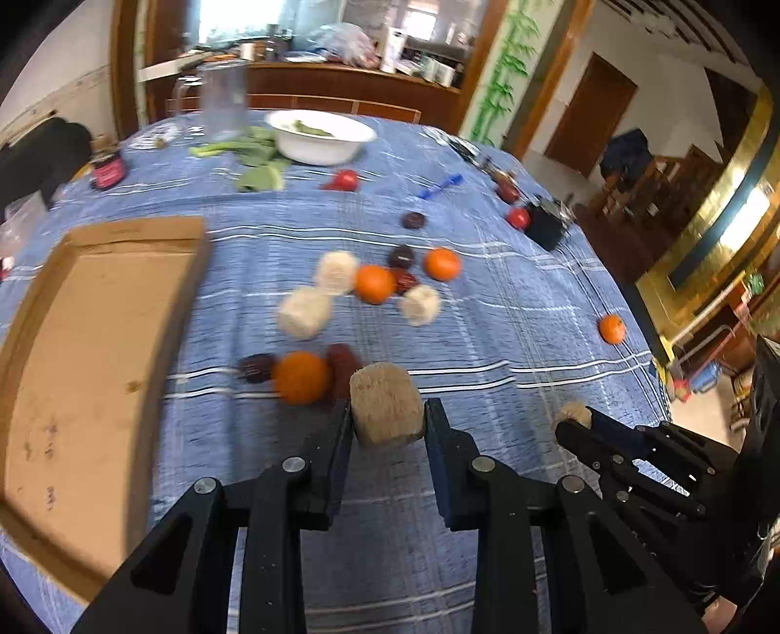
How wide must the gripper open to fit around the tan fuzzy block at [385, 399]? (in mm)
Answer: 27mm
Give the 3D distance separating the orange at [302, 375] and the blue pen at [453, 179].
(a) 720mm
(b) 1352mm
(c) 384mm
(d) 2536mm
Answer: (c) 384mm
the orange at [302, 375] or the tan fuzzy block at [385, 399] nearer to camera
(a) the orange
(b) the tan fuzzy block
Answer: (b) the tan fuzzy block
